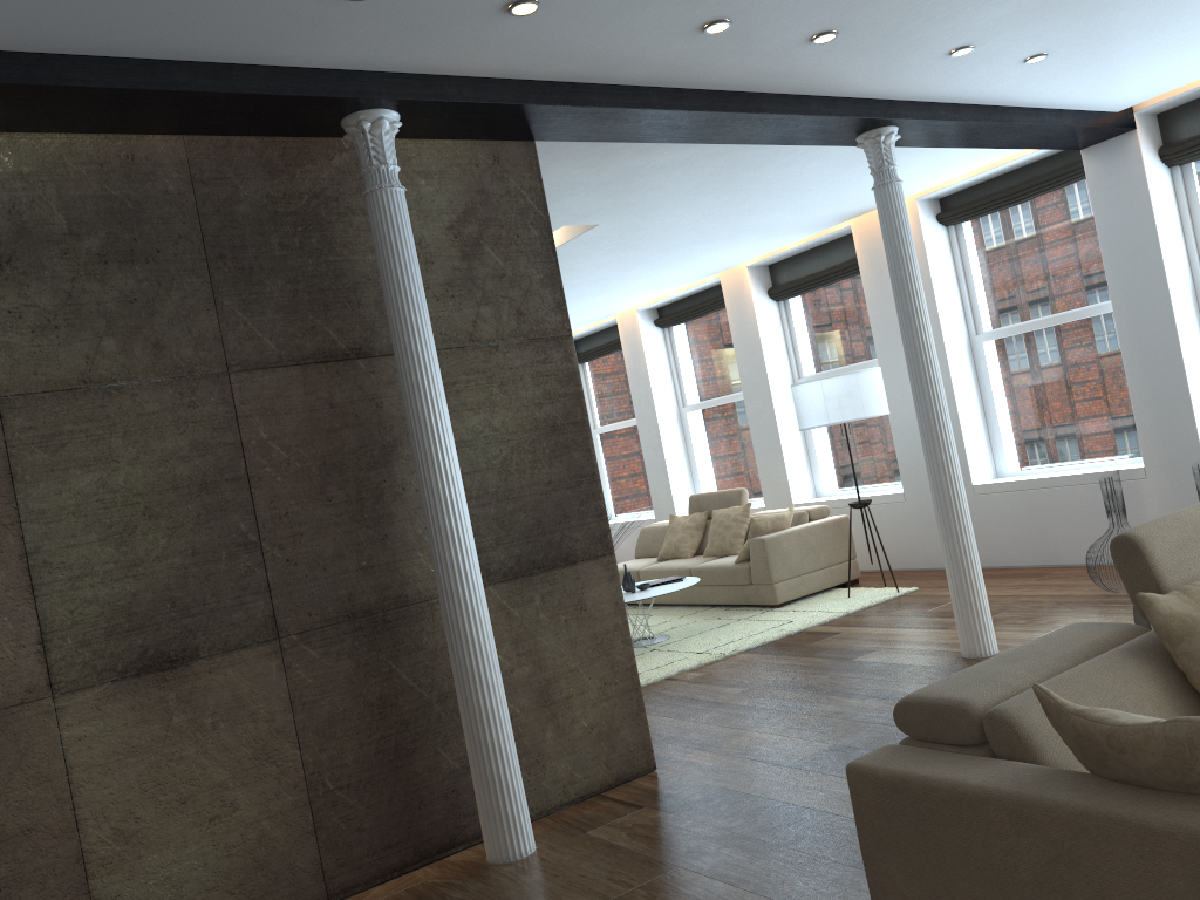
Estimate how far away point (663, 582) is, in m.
8.056
